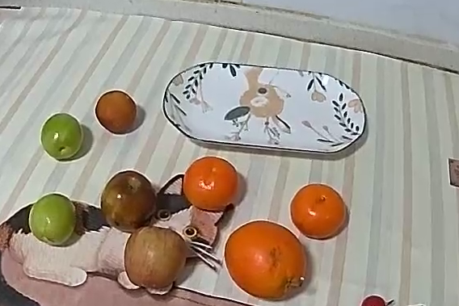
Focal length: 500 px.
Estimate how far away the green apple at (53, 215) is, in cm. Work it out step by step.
True size ~ 5.7 cm
Endpoints: (47, 242), (59, 194)
Apparent size = sqrt((59 - 47)**2 + (242 - 194)**2) = 49 px
Distance from the camera = focal length * true size / apparent size = 500 * 5.7 / 49 = 58.2 cm
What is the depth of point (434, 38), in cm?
72.9
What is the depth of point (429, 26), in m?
0.718
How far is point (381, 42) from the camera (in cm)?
75.7
